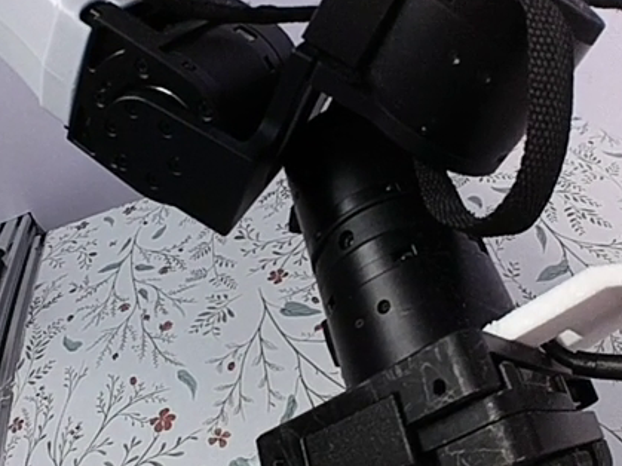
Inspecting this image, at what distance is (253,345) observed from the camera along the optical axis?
0.370 meters

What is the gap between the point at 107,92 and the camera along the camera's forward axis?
0.510 ft

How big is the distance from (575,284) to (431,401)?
4.2 centimetres

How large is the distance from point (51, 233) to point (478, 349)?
0.601 meters

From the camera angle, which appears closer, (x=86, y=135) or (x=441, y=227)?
(x=441, y=227)

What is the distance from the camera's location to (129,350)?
38.2 centimetres

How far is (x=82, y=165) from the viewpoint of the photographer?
634 mm

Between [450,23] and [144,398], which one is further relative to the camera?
[144,398]

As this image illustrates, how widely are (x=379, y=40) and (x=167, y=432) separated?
283 millimetres

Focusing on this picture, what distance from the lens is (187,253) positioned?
490 millimetres

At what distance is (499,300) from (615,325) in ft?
0.115

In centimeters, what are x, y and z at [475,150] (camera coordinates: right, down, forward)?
(4.5, -2.3, 13.3)

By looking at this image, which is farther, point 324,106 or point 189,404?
point 189,404

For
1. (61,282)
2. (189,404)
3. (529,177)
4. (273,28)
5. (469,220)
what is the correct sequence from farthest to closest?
(61,282) → (189,404) → (273,28) → (469,220) → (529,177)

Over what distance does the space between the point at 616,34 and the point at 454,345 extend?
586 millimetres

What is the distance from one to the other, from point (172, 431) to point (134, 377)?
0.066 m

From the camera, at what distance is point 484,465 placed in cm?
8.3

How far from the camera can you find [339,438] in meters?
0.102

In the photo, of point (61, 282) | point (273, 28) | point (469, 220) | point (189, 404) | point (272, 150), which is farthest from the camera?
point (61, 282)

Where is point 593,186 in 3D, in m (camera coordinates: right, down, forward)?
(0.295, -0.051, 0.473)

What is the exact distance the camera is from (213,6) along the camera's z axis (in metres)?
0.167

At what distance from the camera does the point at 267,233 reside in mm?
491

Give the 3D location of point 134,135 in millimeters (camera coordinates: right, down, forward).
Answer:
(-57, -32, 157)
